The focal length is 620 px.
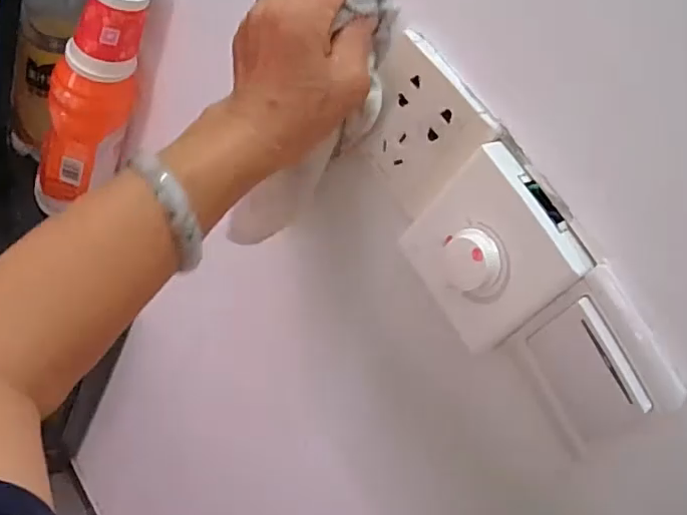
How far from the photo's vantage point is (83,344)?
26.6 cm

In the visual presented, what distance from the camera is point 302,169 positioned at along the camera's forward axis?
1.320 ft

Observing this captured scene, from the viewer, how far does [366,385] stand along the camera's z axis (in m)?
0.45

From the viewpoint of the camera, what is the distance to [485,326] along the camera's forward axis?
0.34 m

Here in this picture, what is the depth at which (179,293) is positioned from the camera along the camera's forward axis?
652 mm

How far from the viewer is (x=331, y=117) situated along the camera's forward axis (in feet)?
1.10

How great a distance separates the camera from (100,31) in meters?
0.50

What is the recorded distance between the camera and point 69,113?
1.876ft
